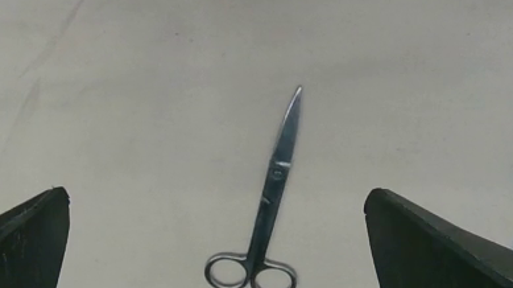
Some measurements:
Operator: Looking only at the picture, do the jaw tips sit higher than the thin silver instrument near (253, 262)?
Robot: yes
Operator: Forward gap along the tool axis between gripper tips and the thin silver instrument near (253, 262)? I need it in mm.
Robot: approx. 51 mm
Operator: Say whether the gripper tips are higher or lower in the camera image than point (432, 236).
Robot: higher
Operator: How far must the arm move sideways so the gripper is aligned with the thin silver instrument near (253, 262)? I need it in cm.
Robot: 1.9 cm to the right
